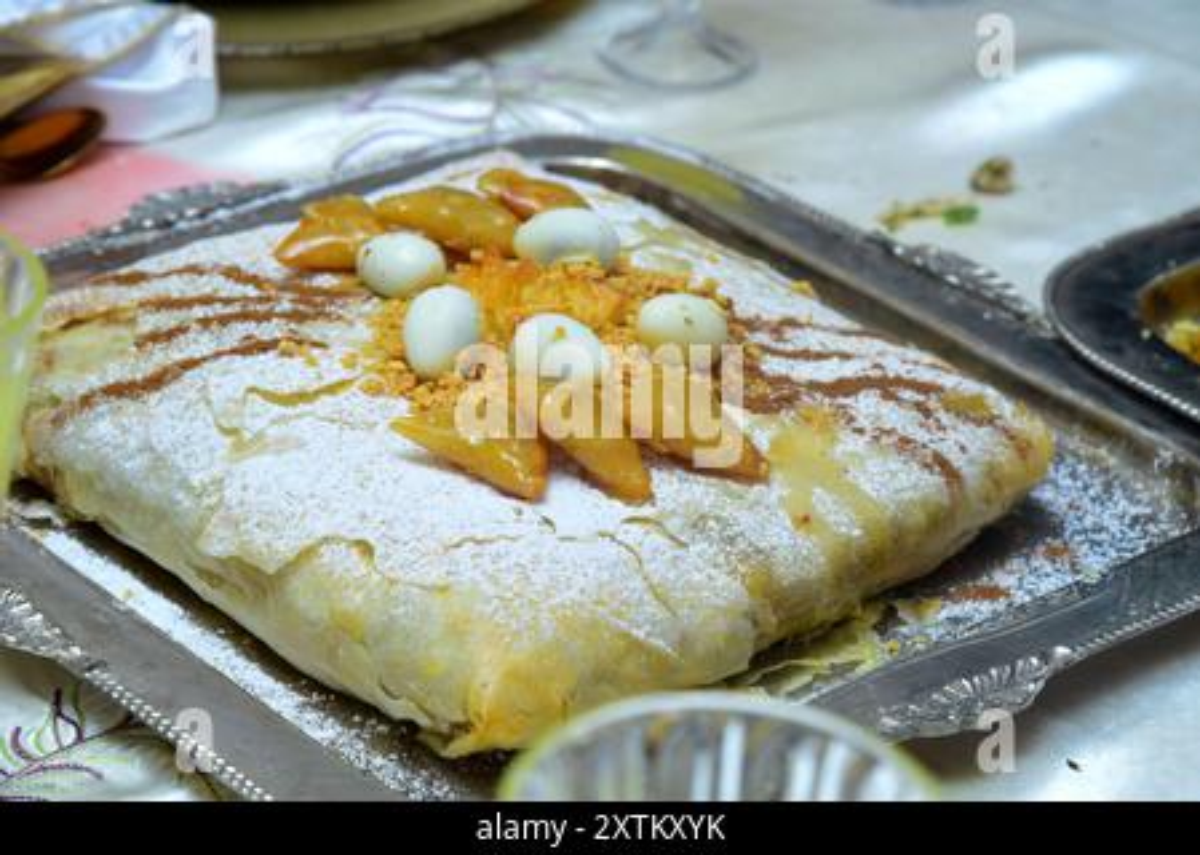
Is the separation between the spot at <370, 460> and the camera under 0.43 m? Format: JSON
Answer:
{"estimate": false}
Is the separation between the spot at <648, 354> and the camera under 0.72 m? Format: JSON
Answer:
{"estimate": false}
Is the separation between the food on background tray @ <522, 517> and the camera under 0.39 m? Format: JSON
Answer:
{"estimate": false}
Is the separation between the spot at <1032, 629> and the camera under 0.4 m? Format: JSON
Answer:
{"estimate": false}
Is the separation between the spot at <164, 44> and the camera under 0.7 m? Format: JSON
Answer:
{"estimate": false}
